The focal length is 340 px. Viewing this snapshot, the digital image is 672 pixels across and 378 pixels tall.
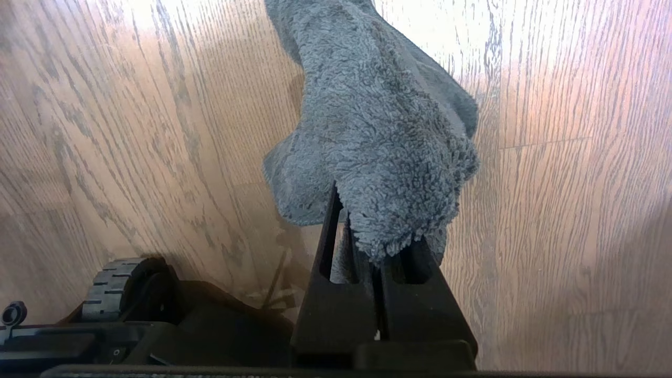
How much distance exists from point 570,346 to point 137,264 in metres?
0.725

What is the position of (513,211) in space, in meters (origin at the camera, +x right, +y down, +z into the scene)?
(0.253, 0.025, 0.482)

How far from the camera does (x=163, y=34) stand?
40.9cm

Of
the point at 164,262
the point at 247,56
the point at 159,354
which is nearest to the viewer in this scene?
the point at 159,354

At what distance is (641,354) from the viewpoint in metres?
0.588

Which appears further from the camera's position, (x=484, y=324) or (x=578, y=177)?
(x=484, y=324)

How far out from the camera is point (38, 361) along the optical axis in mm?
326

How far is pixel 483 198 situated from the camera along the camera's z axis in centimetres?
47.4

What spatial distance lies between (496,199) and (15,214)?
728mm

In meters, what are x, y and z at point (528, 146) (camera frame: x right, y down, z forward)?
(0.252, -0.064, 0.443)

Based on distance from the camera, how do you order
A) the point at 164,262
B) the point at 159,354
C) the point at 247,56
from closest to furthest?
the point at 159,354, the point at 247,56, the point at 164,262

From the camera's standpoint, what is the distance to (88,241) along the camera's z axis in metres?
0.530

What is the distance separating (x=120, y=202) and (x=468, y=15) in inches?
21.19

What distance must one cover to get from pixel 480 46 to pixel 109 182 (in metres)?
0.539

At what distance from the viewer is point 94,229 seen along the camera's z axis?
1.711 ft

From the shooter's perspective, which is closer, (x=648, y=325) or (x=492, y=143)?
(x=492, y=143)

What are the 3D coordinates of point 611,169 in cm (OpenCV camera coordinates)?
(37.6, -3.4, 45.7)

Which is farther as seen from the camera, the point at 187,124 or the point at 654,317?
the point at 654,317

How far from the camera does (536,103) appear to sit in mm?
420

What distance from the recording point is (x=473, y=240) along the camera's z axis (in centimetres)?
50.2

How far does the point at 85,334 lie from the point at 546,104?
1.976 ft

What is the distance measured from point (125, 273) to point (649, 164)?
731 mm

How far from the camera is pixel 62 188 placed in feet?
1.625
